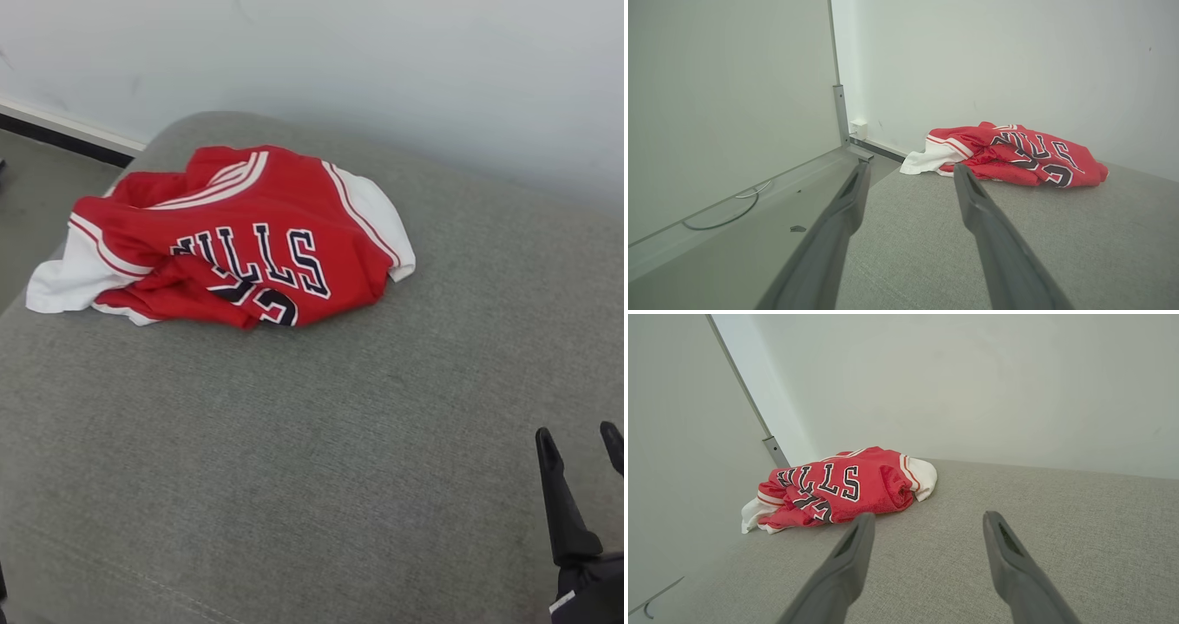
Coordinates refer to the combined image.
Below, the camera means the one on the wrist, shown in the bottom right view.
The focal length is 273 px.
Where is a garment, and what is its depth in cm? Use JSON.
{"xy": [838, 489], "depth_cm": 35.6}
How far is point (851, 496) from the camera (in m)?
0.35
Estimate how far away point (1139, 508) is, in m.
0.28
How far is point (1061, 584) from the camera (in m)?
0.21
